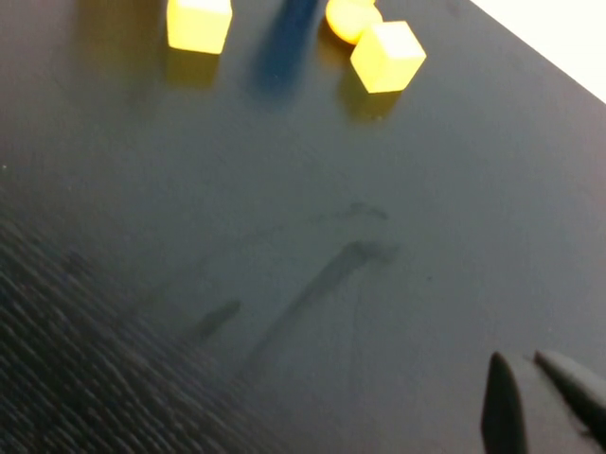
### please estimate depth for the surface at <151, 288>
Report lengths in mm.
Looks like 300 mm.

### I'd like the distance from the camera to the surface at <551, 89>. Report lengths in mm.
Depth: 546 mm.

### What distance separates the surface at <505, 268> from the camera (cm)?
Estimated at 40.6 cm.

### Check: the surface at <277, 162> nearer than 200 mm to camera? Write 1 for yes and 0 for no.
0

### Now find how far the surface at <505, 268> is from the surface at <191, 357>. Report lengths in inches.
Around 9.2 in.

